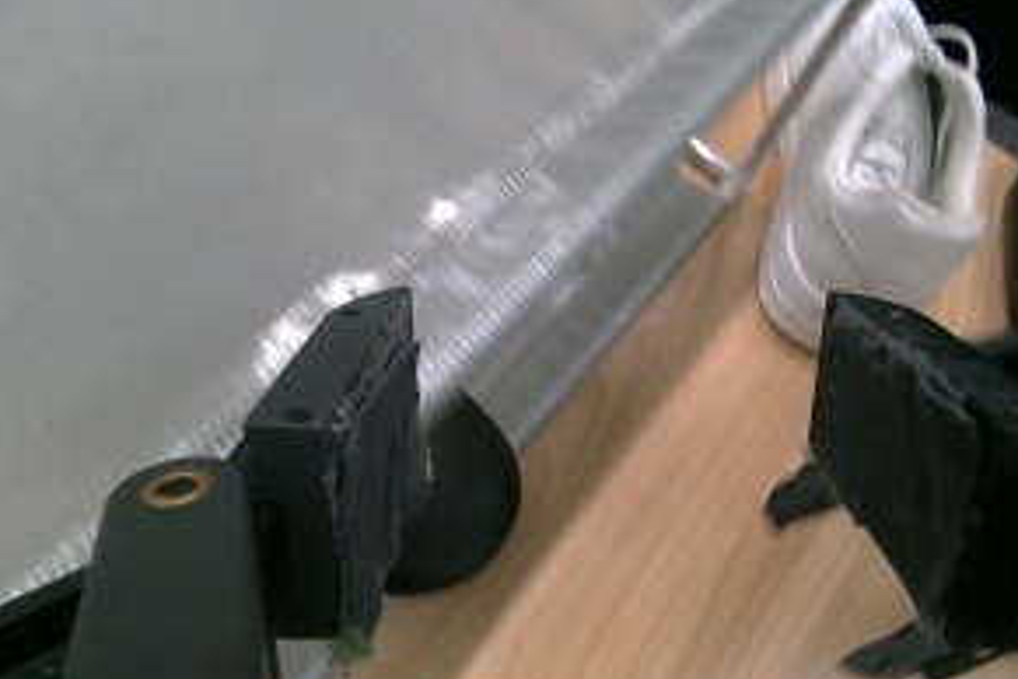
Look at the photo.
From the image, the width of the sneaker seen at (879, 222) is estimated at 6.6 inches.
